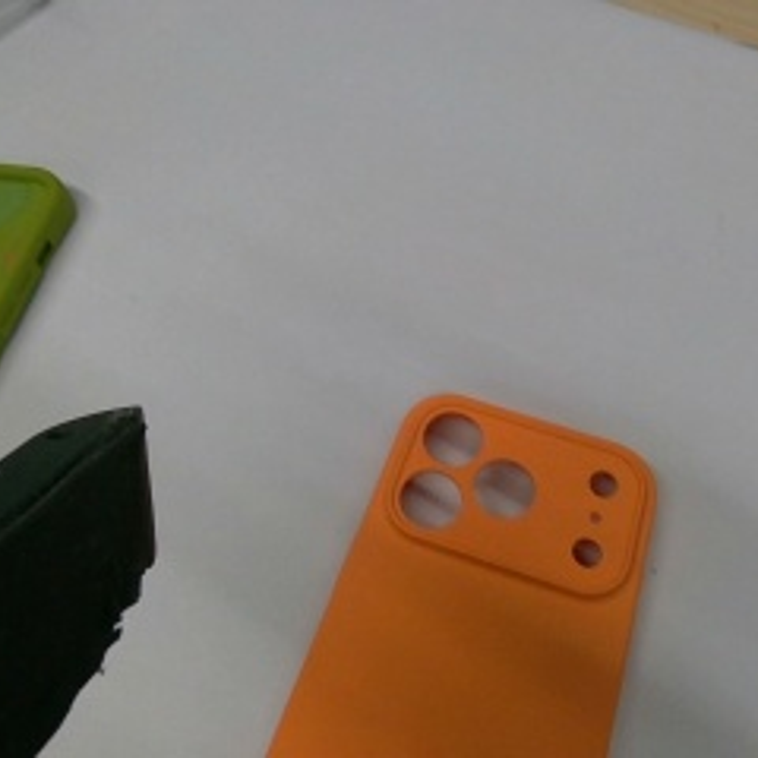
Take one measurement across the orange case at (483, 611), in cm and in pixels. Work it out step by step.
True size ~ 7.5 cm
Edges: (341, 568), (627, 656)
Size in the image = sqrt((627 - 341)**2 + (656 - 568)**2) = 299 px
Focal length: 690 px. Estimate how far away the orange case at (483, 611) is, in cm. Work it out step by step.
Depth = focal length * true size / size in the image = 690 * 7.5 / 299 = 17.3 cm
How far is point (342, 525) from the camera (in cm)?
19.5
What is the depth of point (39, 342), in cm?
22.9
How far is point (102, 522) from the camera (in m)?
0.066
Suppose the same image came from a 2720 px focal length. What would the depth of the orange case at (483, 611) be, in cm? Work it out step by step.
Depth = focal length * true size / size in the image = 2720 * 7.5 / 299 = 68.2 cm
